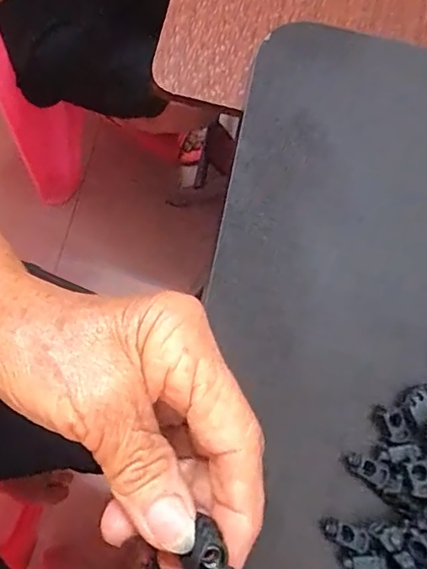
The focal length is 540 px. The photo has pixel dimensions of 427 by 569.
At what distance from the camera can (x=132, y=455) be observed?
0.591 feet

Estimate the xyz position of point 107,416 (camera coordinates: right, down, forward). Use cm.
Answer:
(-3.4, 4.1, 17.2)

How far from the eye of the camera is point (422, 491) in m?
0.24

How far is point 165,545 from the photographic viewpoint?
18.3cm

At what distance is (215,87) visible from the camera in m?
0.52

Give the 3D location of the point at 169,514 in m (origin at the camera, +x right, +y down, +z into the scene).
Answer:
(-0.016, 0.074, 0.185)

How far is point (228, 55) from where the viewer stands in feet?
1.78

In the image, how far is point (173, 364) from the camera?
17.5 cm

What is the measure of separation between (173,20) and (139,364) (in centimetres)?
46.3

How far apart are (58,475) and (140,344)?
664 millimetres

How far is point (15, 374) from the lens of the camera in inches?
6.92

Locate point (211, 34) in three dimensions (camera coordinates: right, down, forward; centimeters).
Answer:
(-0.4, -25.9, 54.3)

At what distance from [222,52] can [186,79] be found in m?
0.05

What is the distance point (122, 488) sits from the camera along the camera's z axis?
18.5 cm

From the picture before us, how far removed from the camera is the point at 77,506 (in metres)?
0.94

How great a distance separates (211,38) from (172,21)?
44 millimetres

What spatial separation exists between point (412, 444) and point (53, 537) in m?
0.83

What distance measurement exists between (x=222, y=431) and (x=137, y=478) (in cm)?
3.3
